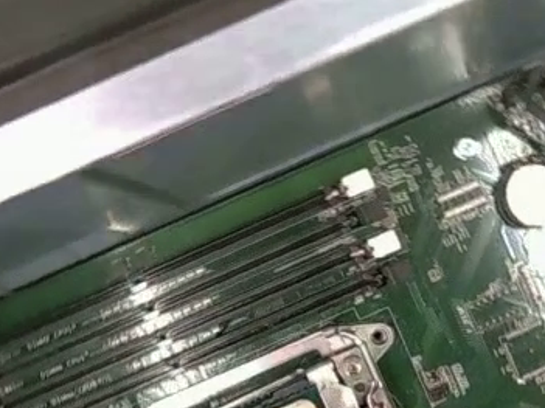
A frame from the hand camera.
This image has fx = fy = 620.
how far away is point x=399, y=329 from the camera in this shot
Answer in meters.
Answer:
Around 0.207 m.
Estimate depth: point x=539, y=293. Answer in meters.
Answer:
Looks like 0.205 m.
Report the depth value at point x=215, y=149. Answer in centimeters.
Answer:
It's 13.9 cm away.
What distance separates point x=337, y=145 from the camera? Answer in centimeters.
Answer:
Depth: 20.4 cm.
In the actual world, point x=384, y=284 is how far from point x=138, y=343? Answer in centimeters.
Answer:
~8.6 cm
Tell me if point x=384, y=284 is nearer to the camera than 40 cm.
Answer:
Yes.
